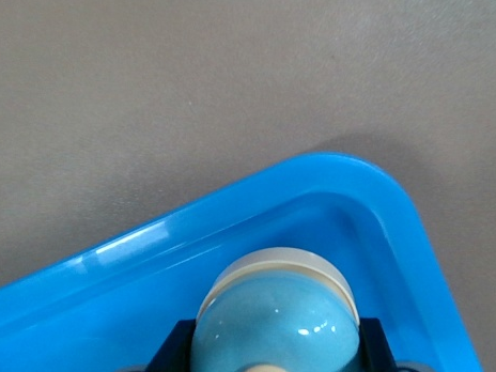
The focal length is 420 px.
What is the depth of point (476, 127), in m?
0.17
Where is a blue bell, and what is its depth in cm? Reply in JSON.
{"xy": [273, 350], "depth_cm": 11.6}
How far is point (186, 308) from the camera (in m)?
0.19
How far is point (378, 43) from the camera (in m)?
0.17
